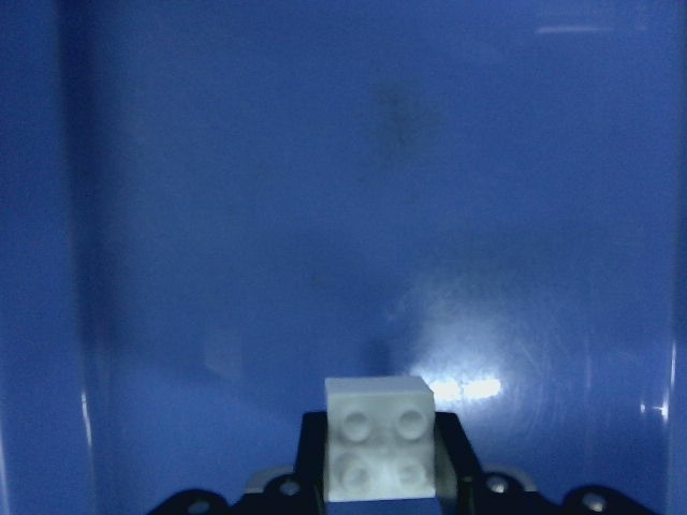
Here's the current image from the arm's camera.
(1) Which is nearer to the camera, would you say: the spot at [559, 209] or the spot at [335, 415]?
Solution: It looks like the spot at [335, 415] is nearer.
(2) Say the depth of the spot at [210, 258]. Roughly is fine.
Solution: Looks like 18 cm.
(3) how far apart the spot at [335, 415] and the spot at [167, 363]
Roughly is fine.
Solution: 8 cm
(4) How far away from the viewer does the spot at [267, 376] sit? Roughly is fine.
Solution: I'd estimate 19 cm.
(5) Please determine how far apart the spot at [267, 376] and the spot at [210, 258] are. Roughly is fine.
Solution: Just about 5 cm.
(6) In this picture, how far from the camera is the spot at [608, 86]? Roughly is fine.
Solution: About 19 cm.
